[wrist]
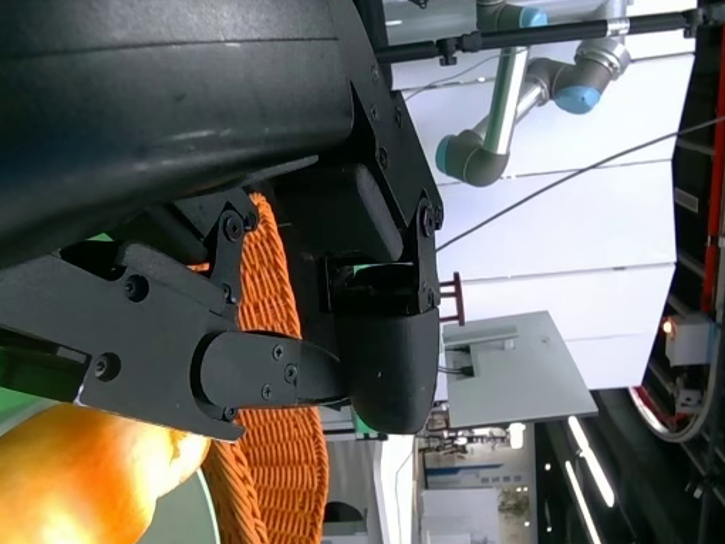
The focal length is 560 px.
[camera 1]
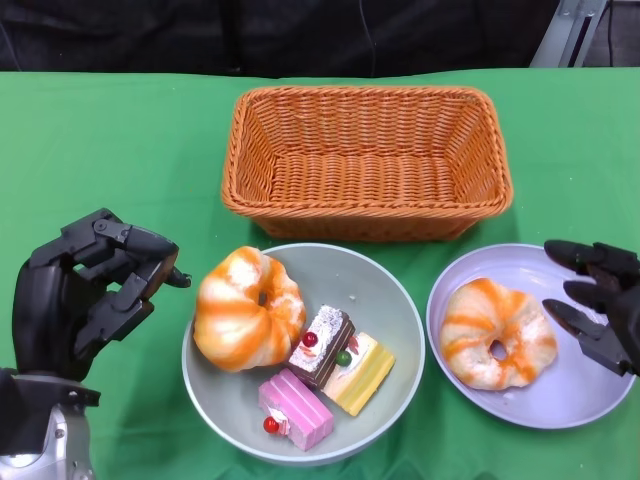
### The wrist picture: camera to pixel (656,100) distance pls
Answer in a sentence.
Looking through the camera, pixel (656,100) is about 192 cm away.

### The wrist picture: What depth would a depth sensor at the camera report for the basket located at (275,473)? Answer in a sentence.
From where the picture was taken, the basket located at (275,473) is about 51 cm away.

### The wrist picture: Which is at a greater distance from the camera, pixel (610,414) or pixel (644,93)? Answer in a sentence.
Between pixel (610,414) and pixel (644,93), the one lying at greater depth is pixel (610,414).

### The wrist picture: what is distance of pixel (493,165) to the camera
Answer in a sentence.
Relative to the camera, pixel (493,165) sits at a depth of 152 cm.

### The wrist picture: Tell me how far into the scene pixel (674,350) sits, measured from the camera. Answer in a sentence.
From the lens, pixel (674,350) is about 486 cm away.

